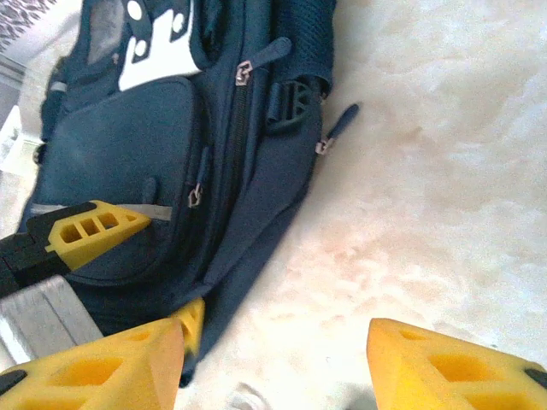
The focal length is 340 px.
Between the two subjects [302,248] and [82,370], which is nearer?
[82,370]

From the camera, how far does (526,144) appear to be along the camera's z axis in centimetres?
18.0

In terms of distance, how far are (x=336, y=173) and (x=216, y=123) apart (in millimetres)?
90

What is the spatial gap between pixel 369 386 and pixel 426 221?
0.336 ft

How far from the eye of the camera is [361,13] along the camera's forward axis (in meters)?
0.257

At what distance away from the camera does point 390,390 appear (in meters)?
0.078

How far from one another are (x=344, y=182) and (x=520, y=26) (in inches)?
5.33

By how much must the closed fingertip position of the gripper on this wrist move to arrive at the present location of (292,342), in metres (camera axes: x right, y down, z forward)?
(0.012, 0.056, 0.135)

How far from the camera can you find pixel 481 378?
0.068 metres

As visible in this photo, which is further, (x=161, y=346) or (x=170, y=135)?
(x=170, y=135)

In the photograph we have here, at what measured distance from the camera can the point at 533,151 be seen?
0.177m

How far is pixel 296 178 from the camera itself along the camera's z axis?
0.216 meters

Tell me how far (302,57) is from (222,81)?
0.058 metres

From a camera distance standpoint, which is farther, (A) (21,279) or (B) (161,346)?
(A) (21,279)

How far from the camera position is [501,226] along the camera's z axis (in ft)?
0.583

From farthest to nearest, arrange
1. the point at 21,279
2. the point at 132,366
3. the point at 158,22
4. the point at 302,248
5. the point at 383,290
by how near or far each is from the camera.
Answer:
the point at 158,22 > the point at 302,248 > the point at 383,290 > the point at 21,279 > the point at 132,366

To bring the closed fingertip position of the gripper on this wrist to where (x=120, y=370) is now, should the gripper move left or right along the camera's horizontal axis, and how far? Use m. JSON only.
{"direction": "left", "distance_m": 0.031}

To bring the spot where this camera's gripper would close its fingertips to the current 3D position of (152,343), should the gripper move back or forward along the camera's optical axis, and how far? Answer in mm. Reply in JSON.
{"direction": "back", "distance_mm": 19}

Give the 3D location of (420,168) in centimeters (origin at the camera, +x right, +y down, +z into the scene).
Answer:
(9.1, -2.5, 20.8)

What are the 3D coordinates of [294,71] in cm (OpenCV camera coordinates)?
(1.3, -8.8, 21.4)

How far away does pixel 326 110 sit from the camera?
0.838ft

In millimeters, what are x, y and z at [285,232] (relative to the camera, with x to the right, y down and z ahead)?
(9, 18, 248)

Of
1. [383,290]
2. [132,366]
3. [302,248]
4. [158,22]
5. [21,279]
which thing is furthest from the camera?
[158,22]

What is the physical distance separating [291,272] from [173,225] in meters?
0.088

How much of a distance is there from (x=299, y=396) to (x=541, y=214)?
0.175 m

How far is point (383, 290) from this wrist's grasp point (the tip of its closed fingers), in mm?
129

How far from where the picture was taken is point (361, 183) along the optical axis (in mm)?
227
